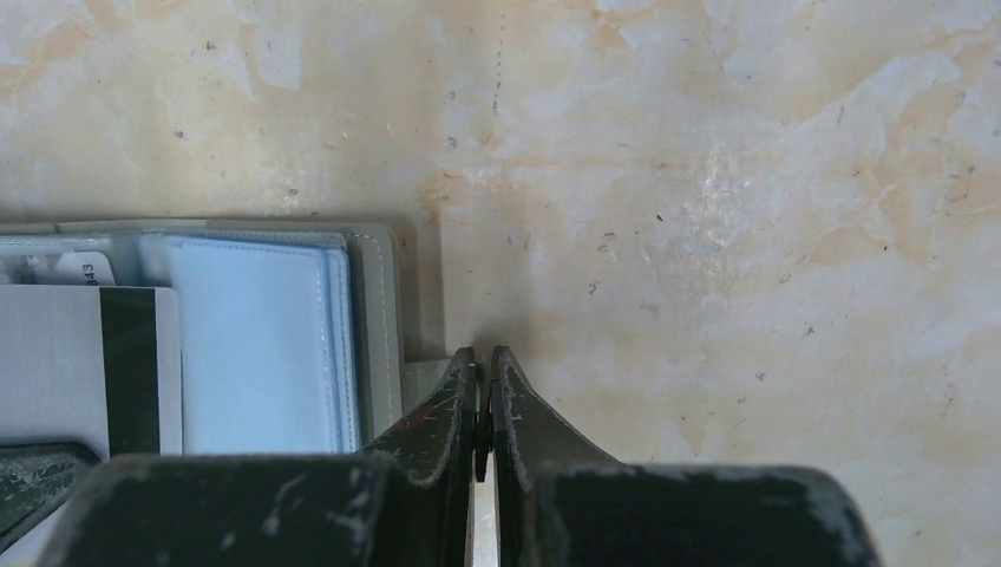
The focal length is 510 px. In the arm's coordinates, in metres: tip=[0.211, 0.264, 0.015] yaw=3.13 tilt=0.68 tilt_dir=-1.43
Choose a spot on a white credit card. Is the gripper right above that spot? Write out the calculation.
White credit card: pixel (74, 268)
Spot straight below the gripper: (488, 354)
Offset right in the image ≈ -0.115 m
Offset up in the image ≈ 0.026 m
Image right, in the arm's axes = (cos(yaw), sin(yaw)) = (cos(3.13), sin(3.13)) = (-1.000, 0.012)
Image up, in the arm's axes = (-sin(yaw), cos(yaw)) = (-0.012, -1.000)
Move = offset right · image right + offset up · image up = -0.115 · (-1.000, 0.012) + 0.026 · (-0.012, -1.000) = (0.115, -0.027) m
Target = tip + move = (0.211, 0.264) + (0.115, -0.027) = (0.326, 0.237) m
Length of the move = √(0.115² + (-0.027)²) = 0.118 m
Lined up (within 0.02 m)? 0.118 ≥ 0.02, so no
